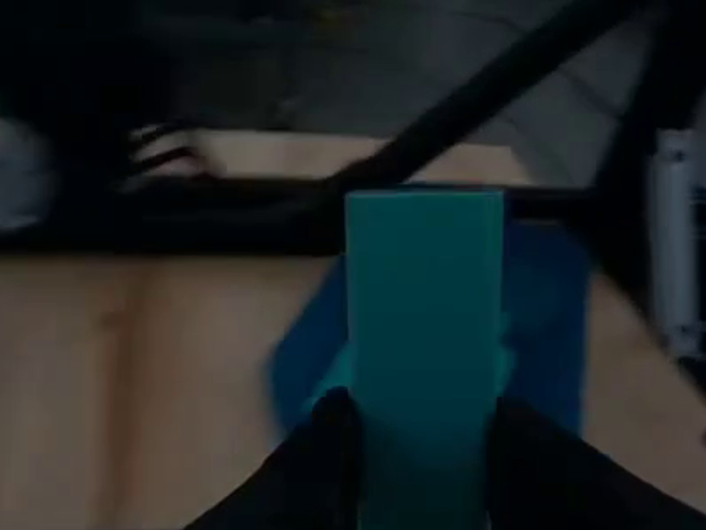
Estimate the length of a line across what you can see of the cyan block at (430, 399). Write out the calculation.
Physical size ≈ 2.4 cm
Endpoints: (353, 399), (495, 399)
Size in the image = 495 - 353 = 142 px
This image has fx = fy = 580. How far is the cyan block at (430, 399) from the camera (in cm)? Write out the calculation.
Distance from the camera = focal length × physical size / size in the image = 580 × 2.4 / 142 = 9.8 cm
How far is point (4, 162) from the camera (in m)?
0.376
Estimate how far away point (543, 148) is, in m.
2.562
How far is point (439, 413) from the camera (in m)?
0.096
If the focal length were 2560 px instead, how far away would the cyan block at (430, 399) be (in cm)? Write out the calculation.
Distance from the camera = focal length × physical size / size in the image = 2560 × 2.4 / 142 = 43.3 cm
